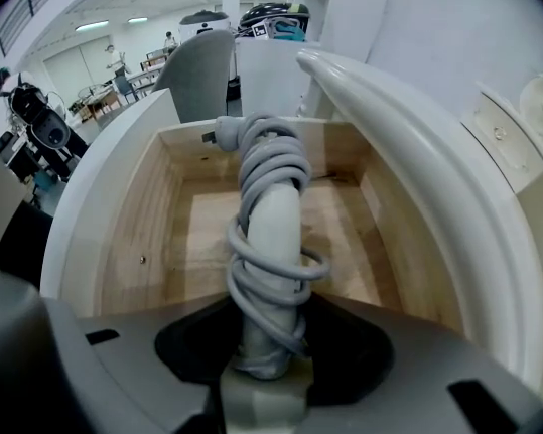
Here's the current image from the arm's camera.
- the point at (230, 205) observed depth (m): 0.172
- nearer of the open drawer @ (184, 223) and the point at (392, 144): point at (392, 144)
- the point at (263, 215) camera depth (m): 0.083
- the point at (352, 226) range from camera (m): 0.171
